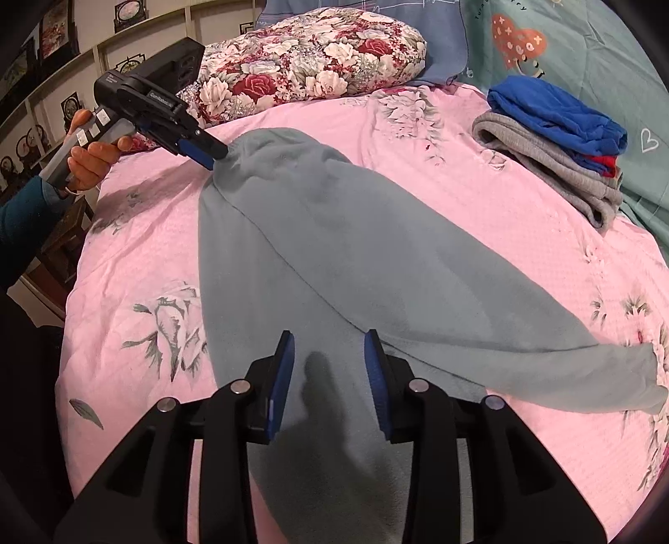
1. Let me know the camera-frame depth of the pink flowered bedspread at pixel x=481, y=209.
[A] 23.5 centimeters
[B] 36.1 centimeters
[A] 23.5 centimeters
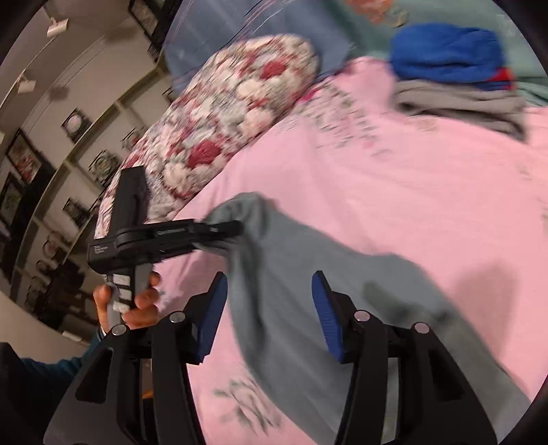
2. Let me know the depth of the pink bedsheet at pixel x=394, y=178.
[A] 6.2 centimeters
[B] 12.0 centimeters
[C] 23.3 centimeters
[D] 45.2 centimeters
[C] 23.3 centimeters
